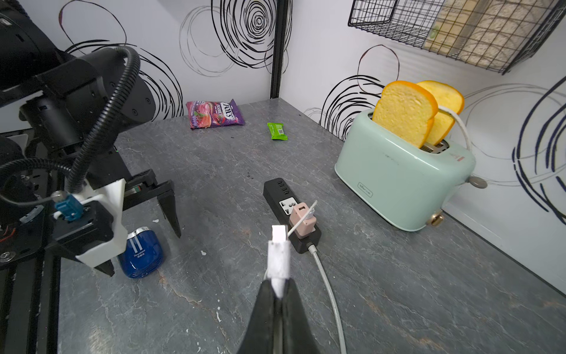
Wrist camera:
what's the in-plane offset to the white plug near (279, 254) from the tool tip's line
A rough figure will do. Spell it out.
=> right zero millimetres, up seventeen millimetres
